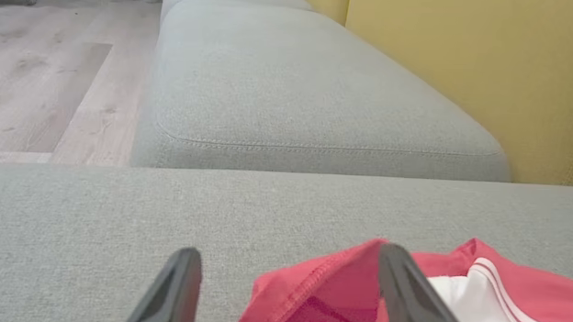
> How far back from the lens is the spot at pixel [344, 65]? Use a full sentence.
As far as I can tell, the spot at pixel [344, 65] is 88.3 centimetres from the camera.
> How much farther from the camera is the spot at pixel [103, 33] than the spot at pixel [382, 102]? Use a full sentence.
From the viewpoint, the spot at pixel [103, 33] is farther than the spot at pixel [382, 102] by approximately 175.2 centimetres.
> So how far away from us is the spot at pixel [329, 122] in this picture? Use a full sentence.
The spot at pixel [329, 122] appears at a camera distance of 64.3 centimetres.
> distance from camera to the spot at pixel [502, 83]? Use a full sentence.
From the lens, the spot at pixel [502, 83] is about 79.6 centimetres away.
> How do the spot at pixel [522, 249] and the spot at pixel [31, 69] compare, which is closer to the camera? Use a full sentence.
Of the spot at pixel [522, 249] and the spot at pixel [31, 69], nearest the camera position is the spot at pixel [522, 249].
